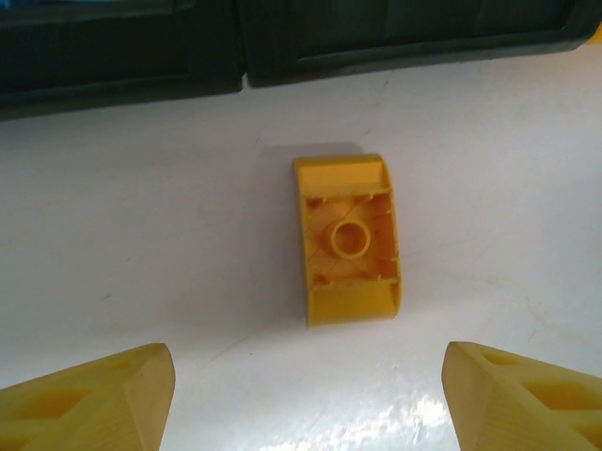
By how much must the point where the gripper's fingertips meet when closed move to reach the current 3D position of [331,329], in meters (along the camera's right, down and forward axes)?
(0.010, 0.005, 0.049)

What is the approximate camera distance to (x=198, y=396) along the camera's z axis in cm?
13.6

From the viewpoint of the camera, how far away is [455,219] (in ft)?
0.493

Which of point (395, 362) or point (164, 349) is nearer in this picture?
point (164, 349)

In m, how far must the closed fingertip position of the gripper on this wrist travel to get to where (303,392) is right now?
0.055

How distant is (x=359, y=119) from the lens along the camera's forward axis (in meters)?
0.148

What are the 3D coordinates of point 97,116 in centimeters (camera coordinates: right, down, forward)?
(-7.7, -4.1, 13.8)

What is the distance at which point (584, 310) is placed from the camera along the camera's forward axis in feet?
0.505

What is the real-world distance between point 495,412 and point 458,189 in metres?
0.100

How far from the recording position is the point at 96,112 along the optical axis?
13.8 centimetres

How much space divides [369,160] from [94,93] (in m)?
0.089

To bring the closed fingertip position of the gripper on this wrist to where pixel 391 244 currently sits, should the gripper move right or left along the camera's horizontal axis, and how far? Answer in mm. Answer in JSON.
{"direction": "right", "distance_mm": 29}

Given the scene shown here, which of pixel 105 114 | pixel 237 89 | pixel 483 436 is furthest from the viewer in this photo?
pixel 105 114

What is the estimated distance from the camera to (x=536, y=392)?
70 mm

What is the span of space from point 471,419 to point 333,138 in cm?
10.5

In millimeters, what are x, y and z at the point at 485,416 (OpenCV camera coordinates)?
(37, 39, 74)

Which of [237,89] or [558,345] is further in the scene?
[558,345]

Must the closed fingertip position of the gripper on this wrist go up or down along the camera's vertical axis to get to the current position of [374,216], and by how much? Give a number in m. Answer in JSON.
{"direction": "up", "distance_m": 0.038}

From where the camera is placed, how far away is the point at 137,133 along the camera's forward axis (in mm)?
139

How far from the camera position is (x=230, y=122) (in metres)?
0.143

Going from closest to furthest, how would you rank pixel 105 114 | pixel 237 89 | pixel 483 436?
pixel 483 436 < pixel 237 89 < pixel 105 114

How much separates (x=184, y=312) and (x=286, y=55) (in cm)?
9.6

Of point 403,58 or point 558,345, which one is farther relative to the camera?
point 558,345

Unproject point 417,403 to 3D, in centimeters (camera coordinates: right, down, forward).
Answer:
(4.6, 7.0, 14.5)

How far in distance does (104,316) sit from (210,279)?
0.040 meters

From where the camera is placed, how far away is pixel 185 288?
0.453 ft

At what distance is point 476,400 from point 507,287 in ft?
0.290
